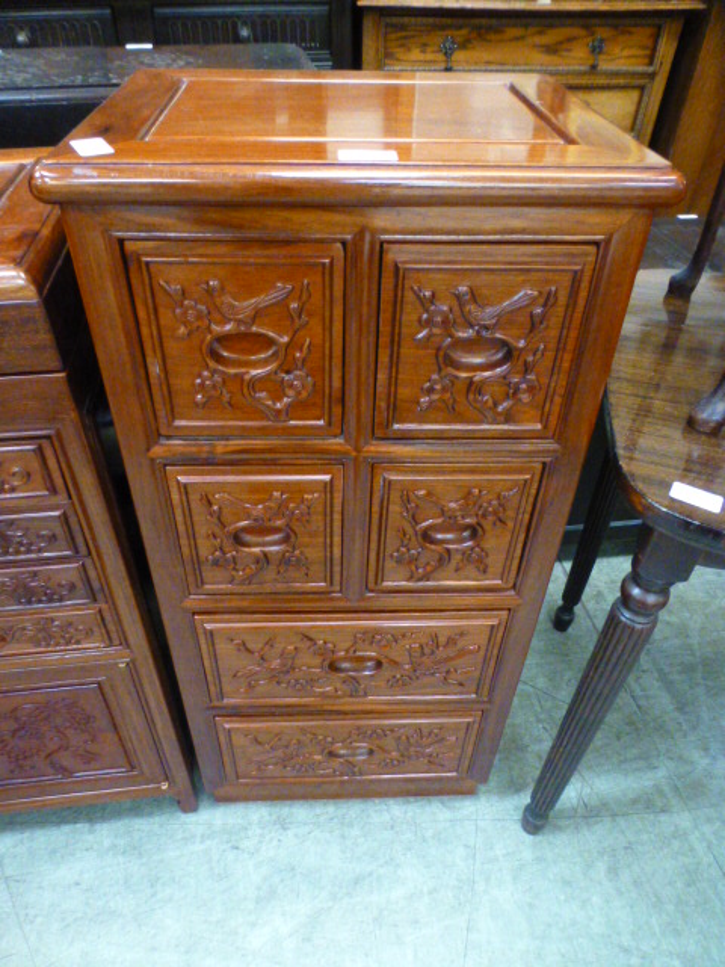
Q1. Work out how far the white price tag near (367, 156) is from the camera's viewpoint. Measure in inches.
A1. Around 33 inches.

Q2. Report the longest visible dimension of the wooden drawer front near (348, 658). Measure in inches.
A2. 15 inches, roughly.

Q3. how long the white price tag near (367, 156) is (inches)?
A3. About 2 inches.

